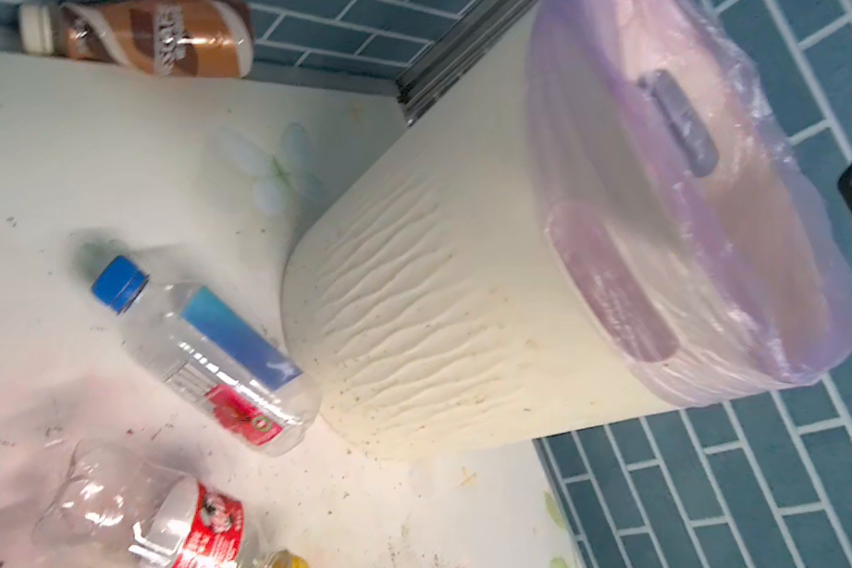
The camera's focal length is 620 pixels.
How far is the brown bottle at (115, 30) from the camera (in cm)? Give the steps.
Real span ≈ 16.5 cm
Edge pixels: (20, 26), (253, 36)
Span in the image = √((253 - 20)² + (36 - 26)²) = 233 px
Depth = focal length · real span / span in the image = 620 · 16.5 / 233 = 43.9 cm
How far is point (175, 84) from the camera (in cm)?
52.0
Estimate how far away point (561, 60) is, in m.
0.30
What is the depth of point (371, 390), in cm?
44.4
